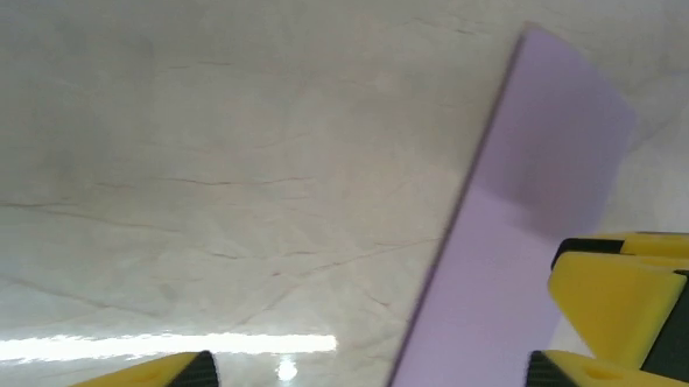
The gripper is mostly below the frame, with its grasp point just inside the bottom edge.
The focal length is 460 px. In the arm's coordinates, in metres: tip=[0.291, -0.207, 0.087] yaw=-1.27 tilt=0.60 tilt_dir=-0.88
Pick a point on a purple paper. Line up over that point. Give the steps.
Purple paper: pixel (553, 148)
Going straight down, the gripper lands at: (256, 268)
Error right in the picture: about 0.139 m
Error up in the picture: about 0.030 m
Picture right, in the arm's axes = (cos(yaw), sin(yaw)) = (cos(-1.27), sin(-1.27)) = (0.296, -0.955)
Picture up, in the arm's axes = (-sin(yaw), cos(yaw)) = (0.955, 0.296)
Move = error right * picture right + error up * picture up = 0.139 * (0.296, -0.955) + 0.030 * (0.955, 0.296) = (0.070, -0.124) m
Target = tip + move = (0.291, -0.207) + (0.070, -0.124) = (0.361, -0.331) m
Length of the move = sqrt(0.070^2 + (-0.124)^2) = 0.142 m
Lined up before moving (within 0.02 m)? 0.142 >= 0.02, so no
